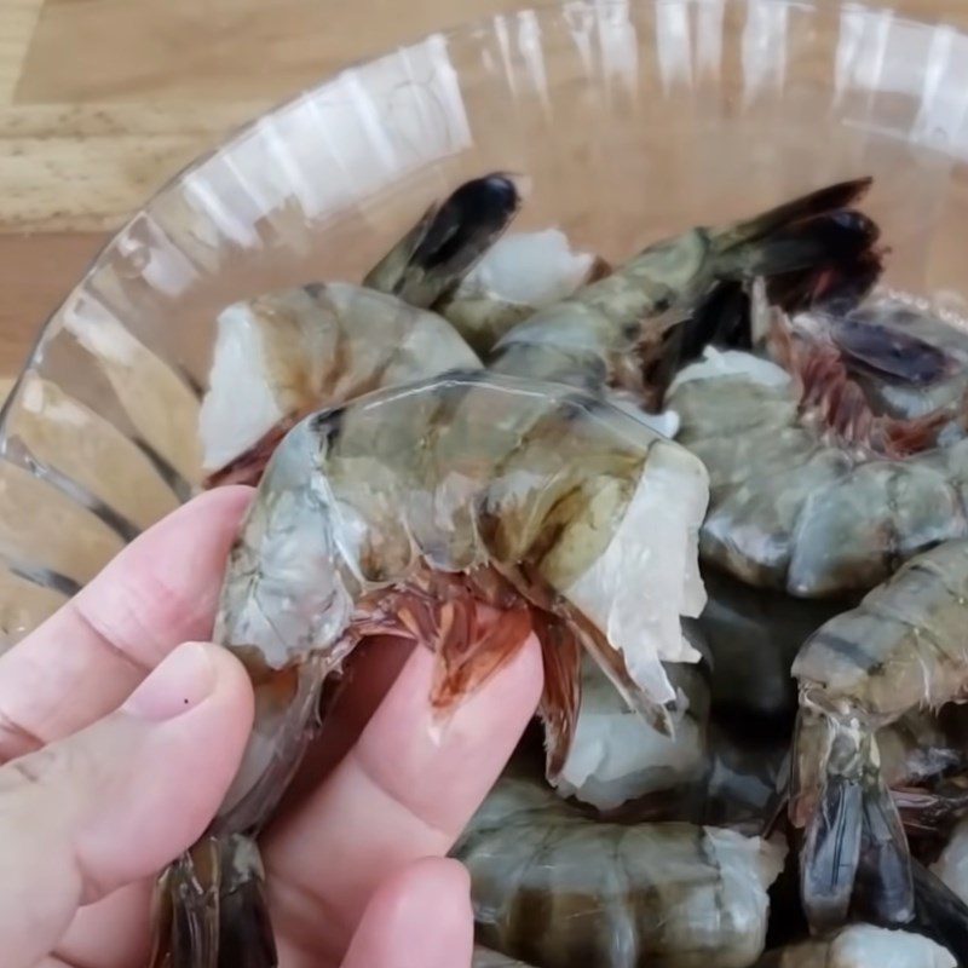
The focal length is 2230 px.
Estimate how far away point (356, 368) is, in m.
0.34
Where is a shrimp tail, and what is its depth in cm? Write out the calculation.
Pixel: (854, 837)
Opposite edges: (850, 719), (866, 917)
Size in the image = sqrt((866 - 850)**2 + (917 - 719)**2) = 199 px
Actual size ~ 2.6 cm
Distance from the camera = focal length * actual size / size in the image = 2230 * 2.6 / 199 = 29.1 cm
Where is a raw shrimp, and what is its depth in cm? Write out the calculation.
Pixel: (672, 292)
Opposite edges: (497, 372), (868, 183)
Size in the image = sqrt((868 - 497)**2 + (372 - 183)**2) = 416 px
Actual size ~ 6.8 cm
Distance from the camera = focal length * actual size / size in the image = 2230 * 6.8 / 416 = 36.5 cm
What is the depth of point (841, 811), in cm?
29.1
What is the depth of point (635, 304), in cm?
35.9
